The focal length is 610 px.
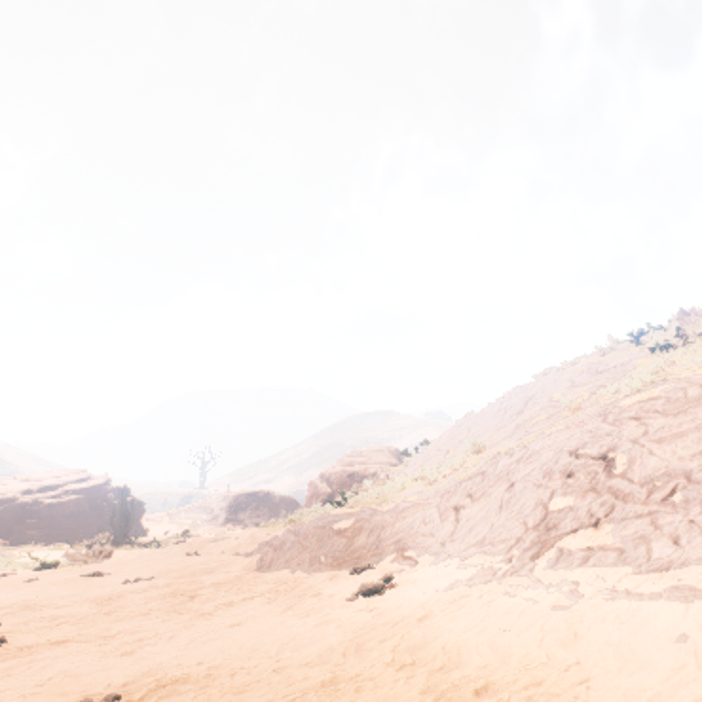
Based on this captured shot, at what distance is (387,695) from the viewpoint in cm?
424

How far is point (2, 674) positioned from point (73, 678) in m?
0.84

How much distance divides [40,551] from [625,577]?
3109 cm

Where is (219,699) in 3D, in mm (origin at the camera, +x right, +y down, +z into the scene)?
(-978, 2680, 4699)

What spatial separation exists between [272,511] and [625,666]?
171 ft

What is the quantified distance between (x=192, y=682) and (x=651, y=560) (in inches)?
163

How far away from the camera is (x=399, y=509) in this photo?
11.4 m

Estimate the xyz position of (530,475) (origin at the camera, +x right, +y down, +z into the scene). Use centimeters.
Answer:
(262, 183, 847)

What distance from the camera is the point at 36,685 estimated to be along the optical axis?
5458 mm

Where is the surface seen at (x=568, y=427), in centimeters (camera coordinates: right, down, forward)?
(357, 129, 951)

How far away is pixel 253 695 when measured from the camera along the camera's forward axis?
4.73 m

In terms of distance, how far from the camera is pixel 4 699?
16.7 feet

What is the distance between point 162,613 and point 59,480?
131 ft

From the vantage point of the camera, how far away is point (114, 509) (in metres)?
31.7

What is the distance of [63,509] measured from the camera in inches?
1650

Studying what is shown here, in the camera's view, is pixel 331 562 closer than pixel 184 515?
Yes

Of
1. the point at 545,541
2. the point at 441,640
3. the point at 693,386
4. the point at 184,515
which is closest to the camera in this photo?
the point at 441,640

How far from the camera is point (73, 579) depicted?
13613mm

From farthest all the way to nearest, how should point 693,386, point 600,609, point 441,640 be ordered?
point 693,386 > point 441,640 > point 600,609

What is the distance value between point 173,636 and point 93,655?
951 mm

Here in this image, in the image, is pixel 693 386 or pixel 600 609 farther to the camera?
pixel 693 386

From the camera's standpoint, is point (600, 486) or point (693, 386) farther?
point (693, 386)

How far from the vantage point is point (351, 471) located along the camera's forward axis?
93.1 ft
